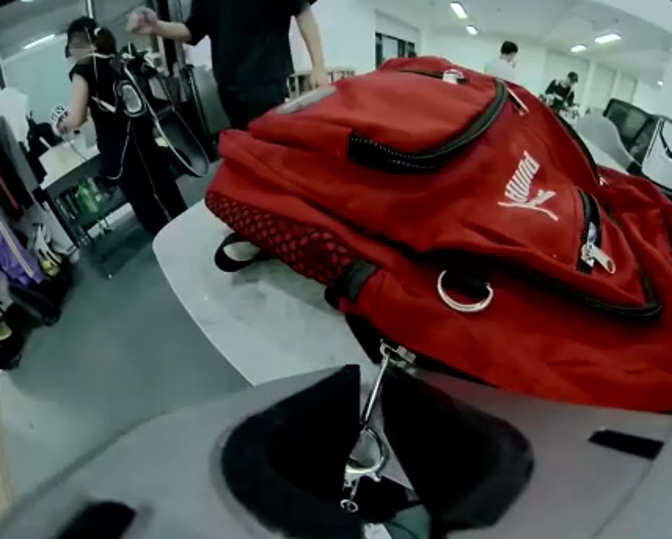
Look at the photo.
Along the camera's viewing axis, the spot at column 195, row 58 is 197 centimeters out.
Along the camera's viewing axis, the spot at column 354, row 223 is 12 centimeters out.
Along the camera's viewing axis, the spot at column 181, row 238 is 22 centimeters out.
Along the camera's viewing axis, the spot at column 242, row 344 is 14 centimeters out.
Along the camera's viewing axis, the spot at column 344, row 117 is 11 centimeters out.
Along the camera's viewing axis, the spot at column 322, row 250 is 11 centimeters out.
